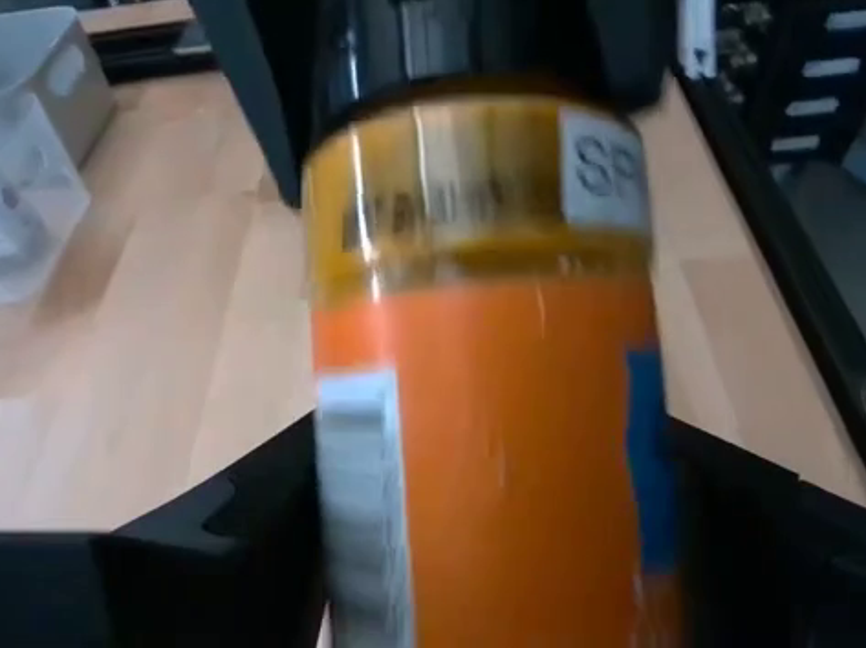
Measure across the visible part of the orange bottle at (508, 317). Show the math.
True span: about 4.0 cm
Endpoints: (313, 330), (653, 309)
Span in the image = sqrt((653 - 313)^2 + (330 - 309)^2) = 341 px
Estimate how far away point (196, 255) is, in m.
0.426
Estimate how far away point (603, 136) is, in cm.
6.8
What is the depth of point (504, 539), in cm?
6.0
